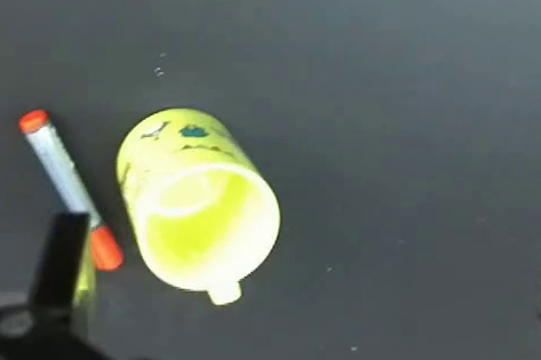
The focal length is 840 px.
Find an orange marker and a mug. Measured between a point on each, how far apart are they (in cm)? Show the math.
Orange marker: at (65, 173), depth ≈ 55.6 cm
Mug: at (219, 224), depth ≈ 56.2 cm
Offset in the image plane ≈ 10.8 cm
Depth offset = 56.2 − 55.6 = 0.6 cm
Distance = √(offset in the image plane² + depth offset²) = √(10.8² + 0.6²) = 10.8 cm
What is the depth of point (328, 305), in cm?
66.8
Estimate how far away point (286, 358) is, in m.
0.681
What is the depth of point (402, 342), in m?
0.700
